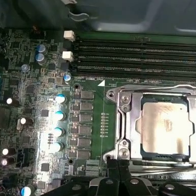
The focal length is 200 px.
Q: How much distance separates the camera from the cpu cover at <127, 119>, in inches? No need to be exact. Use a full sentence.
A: Judging by eye, the cpu cover at <127, 119> is 7in from the camera.
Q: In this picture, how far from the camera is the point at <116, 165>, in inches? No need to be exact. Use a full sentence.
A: Relative to the camera, the point at <116, 165> sits at a depth of 6in.
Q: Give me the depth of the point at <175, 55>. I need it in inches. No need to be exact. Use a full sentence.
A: The point at <175, 55> is at a depth of 7in.
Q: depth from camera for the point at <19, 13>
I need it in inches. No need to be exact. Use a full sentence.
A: The point at <19, 13> has a depth from the camera of 6in.
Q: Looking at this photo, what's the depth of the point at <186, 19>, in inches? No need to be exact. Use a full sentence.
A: The z-distance from the camera to the point at <186, 19> is 7in.
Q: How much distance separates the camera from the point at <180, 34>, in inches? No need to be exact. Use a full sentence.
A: Along the camera's viewing axis, the point at <180, 34> is 8in out.
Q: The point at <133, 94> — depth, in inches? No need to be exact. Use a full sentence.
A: The estimated depth of the point at <133, 94> from the camera is 7in.
